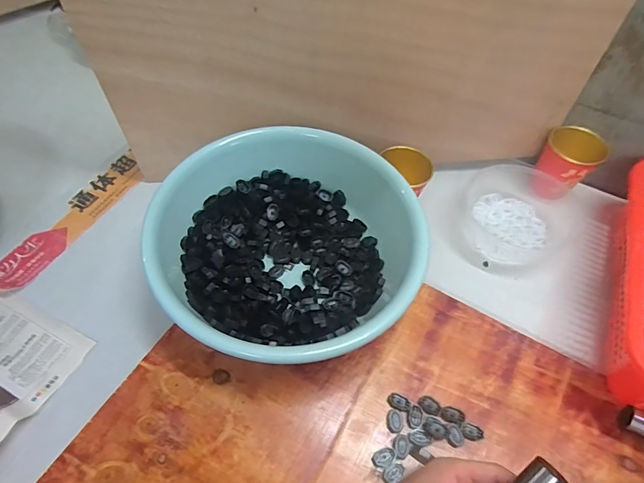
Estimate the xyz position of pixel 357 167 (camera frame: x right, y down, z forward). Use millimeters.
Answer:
(44, -94, 524)

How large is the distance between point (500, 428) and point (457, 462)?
0.097m

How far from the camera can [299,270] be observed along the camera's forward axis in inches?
20.30

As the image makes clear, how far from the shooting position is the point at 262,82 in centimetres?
49.4

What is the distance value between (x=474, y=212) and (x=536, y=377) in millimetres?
230

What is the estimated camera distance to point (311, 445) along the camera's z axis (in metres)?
0.410

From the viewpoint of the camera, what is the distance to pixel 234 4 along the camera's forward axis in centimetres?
41.6

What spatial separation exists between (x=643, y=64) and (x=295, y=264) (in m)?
0.468

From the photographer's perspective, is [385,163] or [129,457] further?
[385,163]

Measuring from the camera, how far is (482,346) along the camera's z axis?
0.481 metres

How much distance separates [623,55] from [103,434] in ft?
2.346

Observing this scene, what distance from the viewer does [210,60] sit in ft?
1.511

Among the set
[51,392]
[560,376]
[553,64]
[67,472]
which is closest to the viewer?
[67,472]

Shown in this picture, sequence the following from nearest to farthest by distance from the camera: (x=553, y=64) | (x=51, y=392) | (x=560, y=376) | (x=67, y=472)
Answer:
(x=67, y=472) → (x=51, y=392) → (x=560, y=376) → (x=553, y=64)

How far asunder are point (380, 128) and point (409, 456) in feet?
1.305

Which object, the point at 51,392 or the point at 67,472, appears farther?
the point at 51,392

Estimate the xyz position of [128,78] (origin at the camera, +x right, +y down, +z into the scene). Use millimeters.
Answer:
(-228, -192, 460)

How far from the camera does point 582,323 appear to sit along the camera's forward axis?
51.6 centimetres

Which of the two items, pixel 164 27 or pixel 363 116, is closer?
pixel 164 27

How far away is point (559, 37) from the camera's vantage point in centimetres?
48.7

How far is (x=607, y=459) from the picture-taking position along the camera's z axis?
425 mm

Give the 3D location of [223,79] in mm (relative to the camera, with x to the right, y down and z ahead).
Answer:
(-120, -195, 481)

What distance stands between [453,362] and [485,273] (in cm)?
14.0
